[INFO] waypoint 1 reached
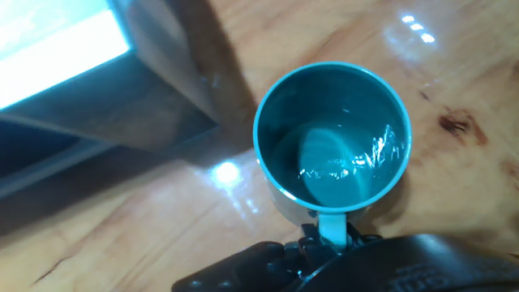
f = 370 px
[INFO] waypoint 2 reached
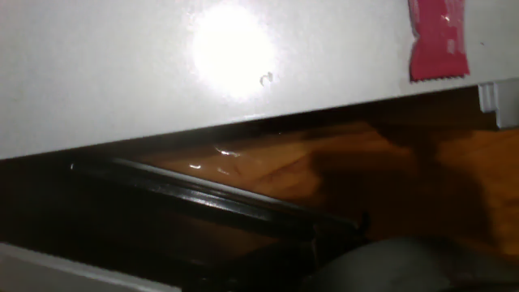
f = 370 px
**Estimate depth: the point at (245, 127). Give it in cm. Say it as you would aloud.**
Forty-five centimetres.

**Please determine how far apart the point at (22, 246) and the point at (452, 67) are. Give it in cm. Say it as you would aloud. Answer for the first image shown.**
Fifty-seven centimetres.

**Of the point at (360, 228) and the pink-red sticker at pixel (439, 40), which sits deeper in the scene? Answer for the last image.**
The point at (360, 228).

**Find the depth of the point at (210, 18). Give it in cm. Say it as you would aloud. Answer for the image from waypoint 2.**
Seventeen centimetres.

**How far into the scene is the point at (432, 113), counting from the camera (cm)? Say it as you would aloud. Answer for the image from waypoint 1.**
Forty-three centimetres.

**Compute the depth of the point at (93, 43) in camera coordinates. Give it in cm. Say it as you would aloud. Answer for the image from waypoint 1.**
Nineteen centimetres.

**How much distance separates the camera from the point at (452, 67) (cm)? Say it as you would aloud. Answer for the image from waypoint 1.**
Forty-four centimetres.

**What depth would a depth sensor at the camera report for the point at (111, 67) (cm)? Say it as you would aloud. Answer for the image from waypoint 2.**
Eighteen centimetres.

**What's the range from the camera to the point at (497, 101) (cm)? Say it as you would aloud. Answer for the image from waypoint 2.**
Eighteen centimetres.

